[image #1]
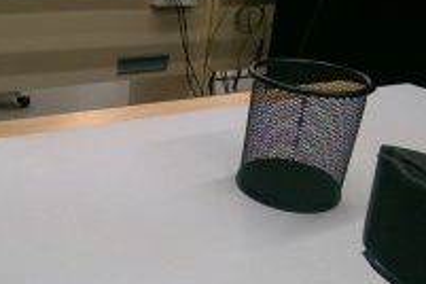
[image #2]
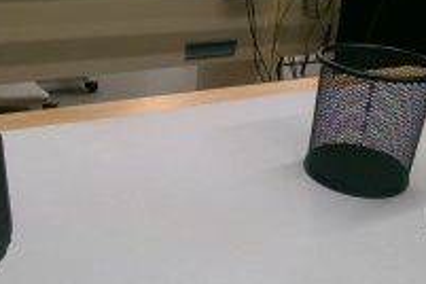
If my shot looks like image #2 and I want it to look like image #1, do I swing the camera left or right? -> right
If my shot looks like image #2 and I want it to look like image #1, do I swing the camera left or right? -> right
